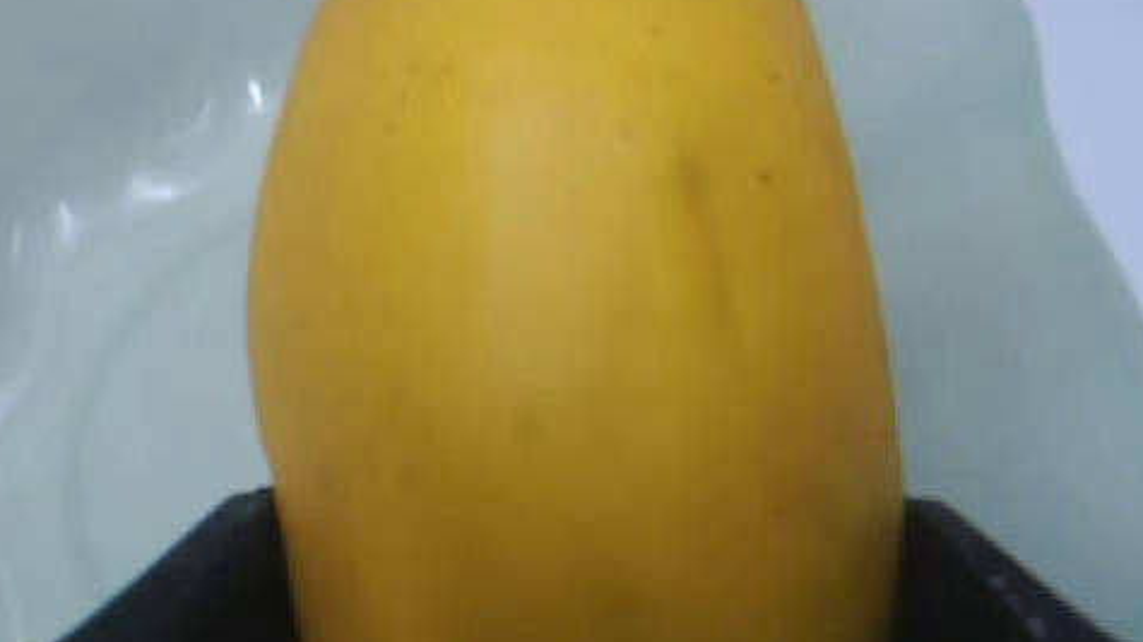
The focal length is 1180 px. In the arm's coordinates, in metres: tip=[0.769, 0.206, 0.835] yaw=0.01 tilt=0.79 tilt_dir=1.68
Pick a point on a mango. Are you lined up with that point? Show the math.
Mango: at (581, 359)
Where the gripper would land if lowered straight down: (578, 579)
Gap right in the picture ≈ 0.005 m
Gap up in the picture ≈ 0.008 m
Picture right, in the arm's axes = (cos(yaw), sin(yaw)) = (cos(0.01), sin(0.01)) = (1.000, 0.010)
Picture up, in the arm's axes = (-sin(yaw), cos(yaw)) = (-0.010, 1.000)
Move = gap right * picture right + gap up * picture up = 0.005 * (1.000, 0.010) + 0.008 * (-0.010, 1.000) = (0.005, 0.008) m
Goal = tip + move = (0.769, 0.206) + (0.005, 0.008) = (0.774, 0.214) m
Distance to move = sqrt(0.005^2 + 0.008^2) = 0.009 m
Lined up (within 0.02 m)? 0.009 < 0.02, so yes
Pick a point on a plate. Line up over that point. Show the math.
Plate: at (1, 215)
Where the gripper would land if lowered straight down: (578, 579)
Gap right in the picture ≈ -0.113 m
Gap up in the picture ≈ 0.079 m
Picture right, in the arm's axes = (cos(yaw), sin(yaw)) = (cos(0.01), sin(0.01)) = (1.000, 0.010)
Picture up, in the arm's axes = (-sin(yaw), cos(yaw)) = (-0.010, 1.000)
Move = gap right * picture right + gap up * picture up = -0.113 * (1.000, 0.010) + 0.079 * (-0.010, 1.000) = (-0.114, 0.078) m
Goal = tip + move = (0.769, 0.206) + (-0.114, 0.078) = (0.655, 0.284) m
Distance to move = sqrt((-0.114)^2 + 0.078^2) = 0.138 m
Already lined up (within 0.02 m)? 0.138 >= 0.02, so no
